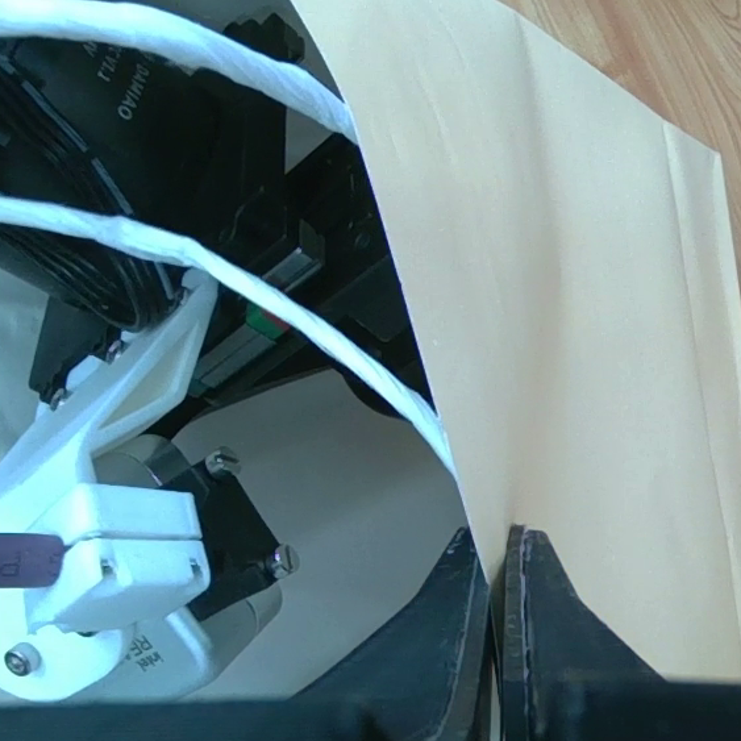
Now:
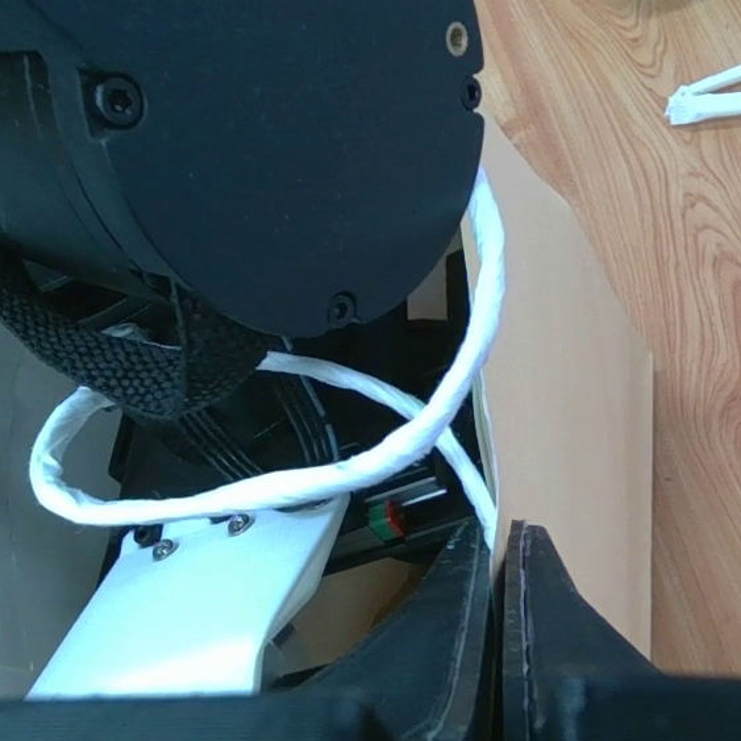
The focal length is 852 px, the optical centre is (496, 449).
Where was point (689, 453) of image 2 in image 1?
out of view
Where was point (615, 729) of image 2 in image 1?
on the gripper
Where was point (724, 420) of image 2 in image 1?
out of view
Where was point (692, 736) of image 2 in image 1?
on the gripper
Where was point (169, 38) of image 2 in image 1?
moved
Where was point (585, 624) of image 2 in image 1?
on the gripper
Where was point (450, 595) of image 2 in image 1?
on the gripper
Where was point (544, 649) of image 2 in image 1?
on the gripper
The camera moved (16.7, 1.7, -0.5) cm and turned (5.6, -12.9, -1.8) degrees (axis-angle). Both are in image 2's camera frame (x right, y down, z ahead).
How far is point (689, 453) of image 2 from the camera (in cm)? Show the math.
Match in image 1: out of view, so can't triangulate
Depth ≈ 39.9 cm
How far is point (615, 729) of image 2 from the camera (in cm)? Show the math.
Match in image 1: it moves with the camera, so can't triangulate
Depth ≈ 3.3 cm
